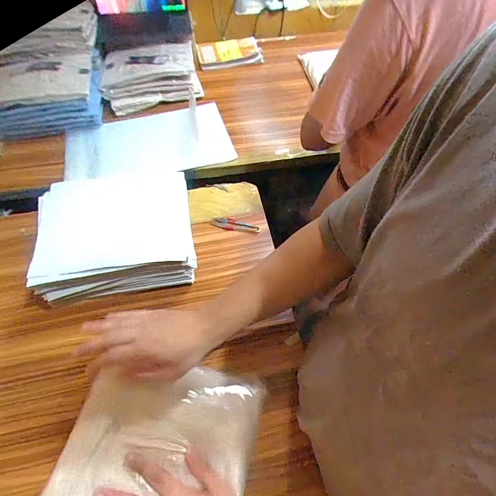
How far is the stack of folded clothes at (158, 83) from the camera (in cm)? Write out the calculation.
Opposite edges: (100, 88), (195, 66)
Physical span ≈ 26.9 cm
Apparent span = √((195 - 100)² + (88 - 66)²) = 98 px
Focal length ≈ 310 px
Distance from the camera = focal length · physical span / apparent span = 310 · 26.9 / 98 = 85.1 cm
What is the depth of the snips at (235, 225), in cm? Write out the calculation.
Opposite edges: (210, 221), (260, 229)
Physical span ≈ 10.8 cm
Apparent span = √((260 - 210)² + (229 - 221)²) = 51 px
Distance from the camera = focal length · physical span / apparent span = 310 · 10.8 / 51 = 65.6 cm
